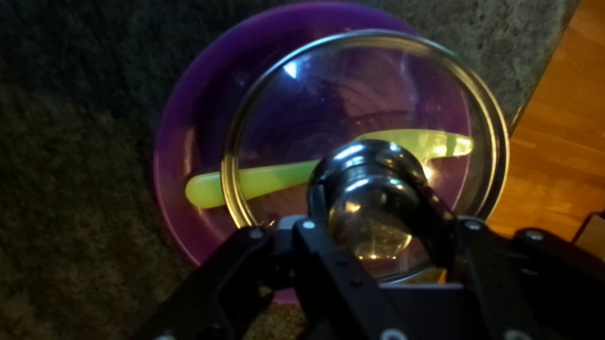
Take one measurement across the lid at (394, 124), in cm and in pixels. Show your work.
Real size ≈ 14.3 cm
Edges: (229, 130), (502, 121)
Size in pixels = √((502 - 229)² + (130 - 121)²) = 273 px
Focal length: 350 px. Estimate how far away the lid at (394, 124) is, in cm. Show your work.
Distance from the camera = focal length · real size / size in pixels = 350 · 14.3 / 273 = 18.3 cm
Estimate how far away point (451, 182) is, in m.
0.218
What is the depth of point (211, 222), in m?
0.206
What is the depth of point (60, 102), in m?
0.179
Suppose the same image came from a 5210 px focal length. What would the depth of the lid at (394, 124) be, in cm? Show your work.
Distance from the camera = focal length · real size / size in pixels = 5210 · 14.3 / 273 = 272.9 cm
